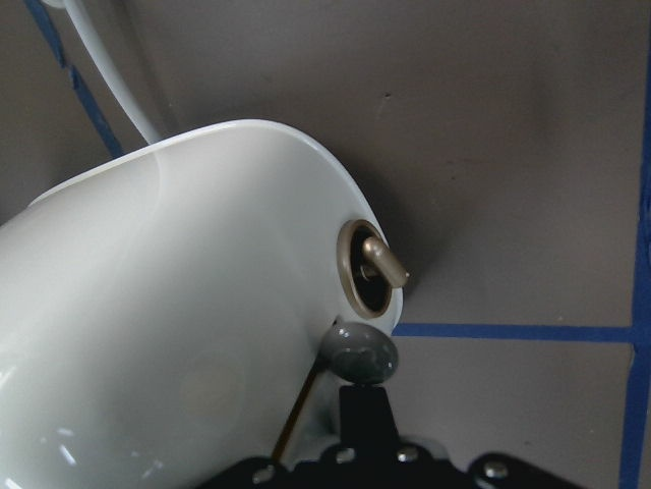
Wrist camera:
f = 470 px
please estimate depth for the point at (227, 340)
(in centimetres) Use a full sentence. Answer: The camera's distance to the point at (227, 340) comes out to 12.8 cm.
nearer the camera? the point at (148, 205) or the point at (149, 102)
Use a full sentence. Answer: Of the point at (148, 205) and the point at (149, 102), the shallower in depth is the point at (148, 205).
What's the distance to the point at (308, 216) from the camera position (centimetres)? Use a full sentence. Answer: Looking through the camera, the point at (308, 216) is about 16.7 cm away.
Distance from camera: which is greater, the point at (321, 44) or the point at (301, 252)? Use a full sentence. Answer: Depth comparison of the point at (321, 44) and the point at (301, 252): the farther is the point at (321, 44).
